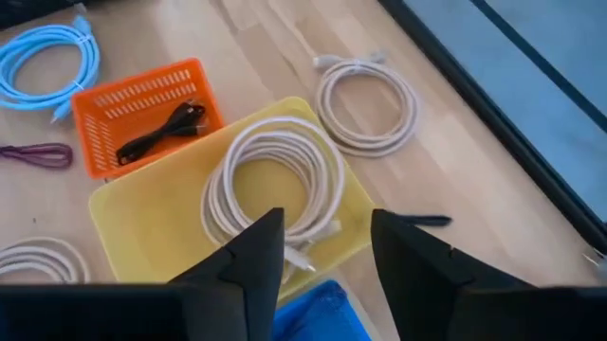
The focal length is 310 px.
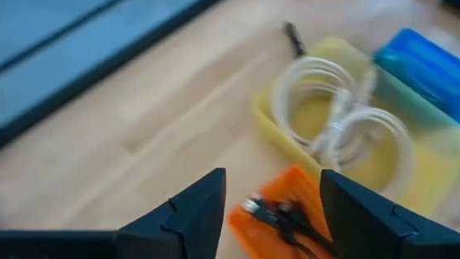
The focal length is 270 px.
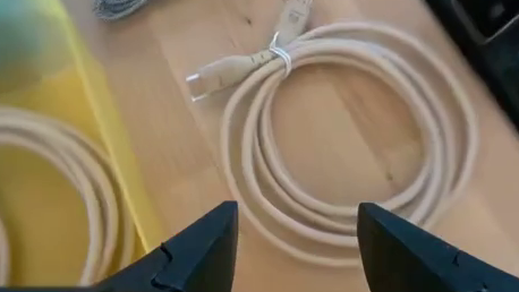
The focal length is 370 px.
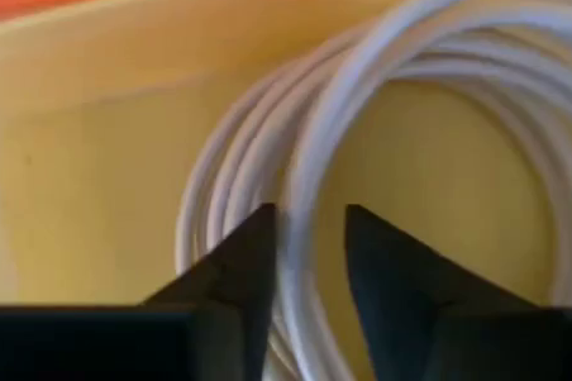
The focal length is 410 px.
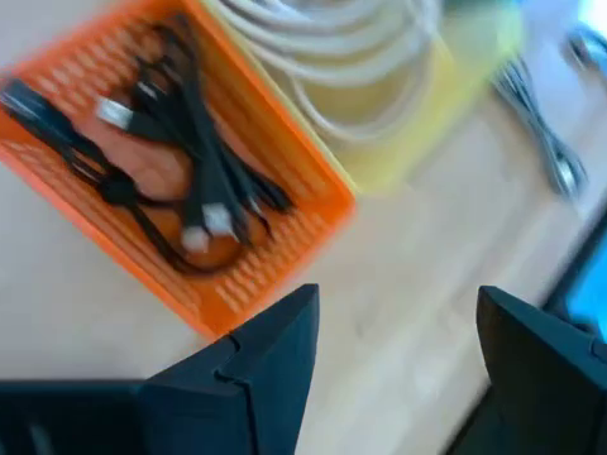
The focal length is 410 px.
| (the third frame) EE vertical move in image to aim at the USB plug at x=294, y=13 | up |
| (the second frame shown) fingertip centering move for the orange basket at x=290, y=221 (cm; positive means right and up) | [4.5, -17.0] |
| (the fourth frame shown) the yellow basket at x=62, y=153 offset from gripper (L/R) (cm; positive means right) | -9.3 |
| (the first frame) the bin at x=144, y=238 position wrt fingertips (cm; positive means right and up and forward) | [-19.7, -14.7, 21.2] |
